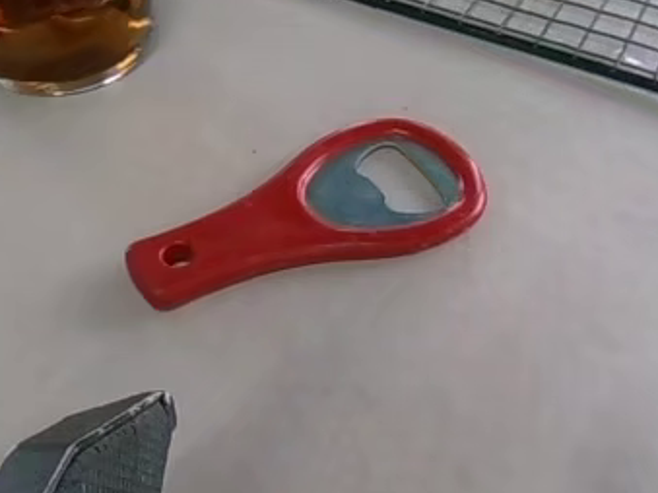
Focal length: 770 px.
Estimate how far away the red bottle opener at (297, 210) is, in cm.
18.6
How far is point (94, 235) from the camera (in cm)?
17.4
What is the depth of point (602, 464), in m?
0.15
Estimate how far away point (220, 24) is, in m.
0.23
